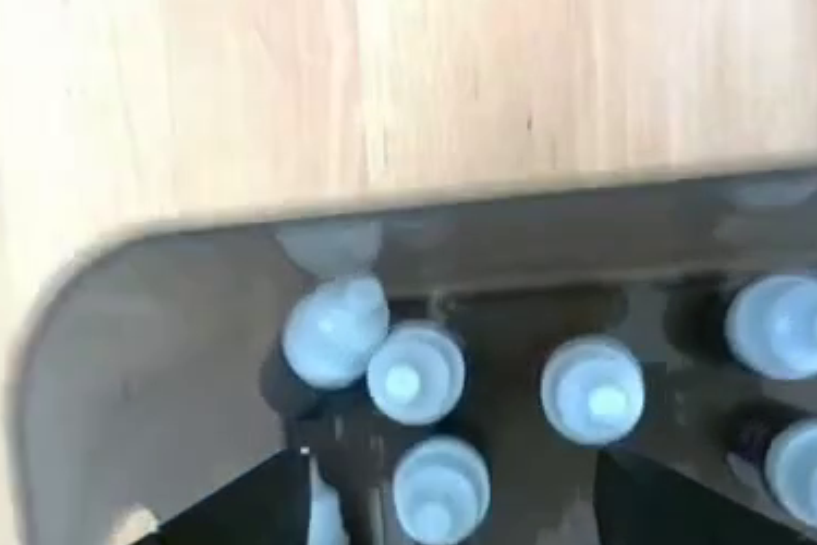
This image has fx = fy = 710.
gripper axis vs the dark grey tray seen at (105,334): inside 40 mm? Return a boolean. False
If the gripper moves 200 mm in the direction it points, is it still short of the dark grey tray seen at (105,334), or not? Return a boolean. False
